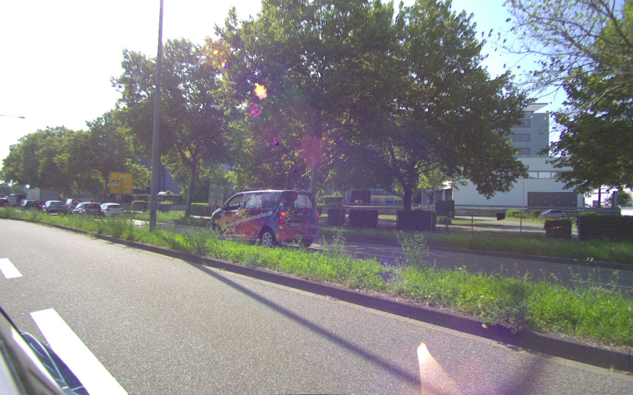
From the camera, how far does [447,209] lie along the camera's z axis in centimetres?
4611

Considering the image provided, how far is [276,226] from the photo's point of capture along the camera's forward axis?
32.7 feet

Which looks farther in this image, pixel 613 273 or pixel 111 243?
pixel 111 243

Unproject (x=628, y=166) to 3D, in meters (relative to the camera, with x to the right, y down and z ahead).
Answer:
(17.68, -1.61, 18.34)

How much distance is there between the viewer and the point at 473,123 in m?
19.4

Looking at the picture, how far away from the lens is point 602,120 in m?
17.9

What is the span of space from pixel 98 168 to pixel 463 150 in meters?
43.4

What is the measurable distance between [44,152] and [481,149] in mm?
62104

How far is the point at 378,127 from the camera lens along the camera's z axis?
15465mm

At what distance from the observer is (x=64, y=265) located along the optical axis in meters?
7.59

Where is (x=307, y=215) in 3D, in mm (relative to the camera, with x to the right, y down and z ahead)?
(-133, 562, 9742)

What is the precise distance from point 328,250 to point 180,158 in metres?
25.7

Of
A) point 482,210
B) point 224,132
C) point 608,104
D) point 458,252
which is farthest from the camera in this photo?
point 482,210

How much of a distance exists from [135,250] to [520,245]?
11919mm

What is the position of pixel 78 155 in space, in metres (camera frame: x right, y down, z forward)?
(-29.54, -5.08, 41.65)

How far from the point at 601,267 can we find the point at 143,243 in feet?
42.3

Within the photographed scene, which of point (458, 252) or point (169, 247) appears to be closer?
point (169, 247)

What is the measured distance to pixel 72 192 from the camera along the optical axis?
65.8 metres

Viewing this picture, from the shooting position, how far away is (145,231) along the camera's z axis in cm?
1168

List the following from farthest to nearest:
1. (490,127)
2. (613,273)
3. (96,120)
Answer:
(96,120), (490,127), (613,273)

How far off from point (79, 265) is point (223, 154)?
61.1 feet

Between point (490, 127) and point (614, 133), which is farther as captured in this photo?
point (490, 127)

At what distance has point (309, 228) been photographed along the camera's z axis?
984cm
